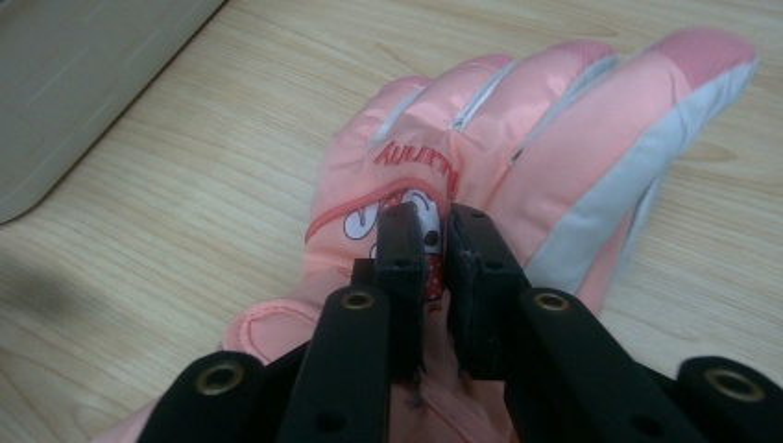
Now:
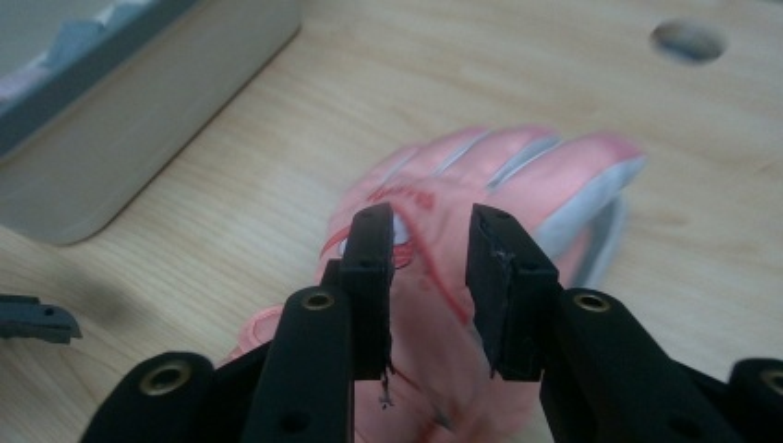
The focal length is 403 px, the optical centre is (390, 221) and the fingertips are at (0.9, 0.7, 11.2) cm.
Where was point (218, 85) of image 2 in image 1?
[166, 27]
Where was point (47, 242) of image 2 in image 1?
out of view
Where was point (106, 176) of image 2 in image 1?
[28, 139]
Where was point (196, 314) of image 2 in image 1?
[155, 300]
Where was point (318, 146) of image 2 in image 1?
[291, 94]
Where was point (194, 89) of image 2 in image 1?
[134, 30]
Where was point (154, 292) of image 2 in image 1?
[102, 276]
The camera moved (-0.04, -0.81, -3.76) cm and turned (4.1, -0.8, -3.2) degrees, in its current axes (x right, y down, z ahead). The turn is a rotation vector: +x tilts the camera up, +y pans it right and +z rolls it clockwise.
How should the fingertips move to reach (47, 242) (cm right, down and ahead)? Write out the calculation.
In image 1: out of view, so can't triangulate
Depth ≈ 22.6 cm
Right of the camera ≈ -19.5 cm
Down from the camera ≈ 1.2 cm
From the fingertips = (right, down, depth) - fingertips = (-19.5, 1.2, 22.6) - (0.9, 0.7, 11.2) = (-20.4, 0.5, 11.4) cm
Between the fingers? no
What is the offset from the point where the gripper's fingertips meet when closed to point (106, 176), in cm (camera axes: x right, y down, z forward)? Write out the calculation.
In image 1: (28, 139)
Lens distortion: small
Corrected for the turn = (28, 139) rotated by (-4.1, 0.8, 3.2) degrees = (47, 150)
Shift in x = 47 - 106 = -59 px
Pixels from centre = 47 - 390 = -343 px
Depth = (focal length * move right - pixels from centre * move ahead) / shift = (403 * (-0.04) - (-343) * (-3.76)) / (-59) = (-16.12 - 1289.68) / (-59) = -1305.8 / (-59) = 22.1 cm
Right of the camera ≈ -15.8 cm
Down from the camera ≈ -2.5 cm
From the fingertips = (right, down, depth) - fingertips = (-15.8, -2.5, 22.1) - (0.9, 0.7, 11.2) = (-16.7, -3.2, 10.9) cm
Between the fingers? no
